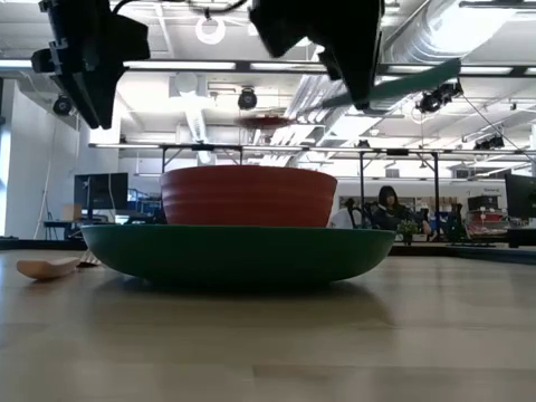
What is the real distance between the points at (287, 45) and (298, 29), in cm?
1.9
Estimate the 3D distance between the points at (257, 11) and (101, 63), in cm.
15.8
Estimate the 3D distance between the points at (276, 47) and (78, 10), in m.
0.214
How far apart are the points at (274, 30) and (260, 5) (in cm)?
3.0
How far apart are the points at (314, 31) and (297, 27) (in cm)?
4.9
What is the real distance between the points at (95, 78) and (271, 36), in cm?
20.3
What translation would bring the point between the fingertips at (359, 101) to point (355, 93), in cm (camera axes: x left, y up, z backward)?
0.4, 0.6, 0.4
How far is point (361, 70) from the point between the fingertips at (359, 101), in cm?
2.5
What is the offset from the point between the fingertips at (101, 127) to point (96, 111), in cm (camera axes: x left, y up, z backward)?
-0.6, 1.3, 3.3
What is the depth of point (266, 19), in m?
0.349
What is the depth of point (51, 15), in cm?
39.4
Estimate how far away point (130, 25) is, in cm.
43.6
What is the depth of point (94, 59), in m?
0.357
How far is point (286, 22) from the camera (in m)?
0.353
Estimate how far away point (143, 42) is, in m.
0.377
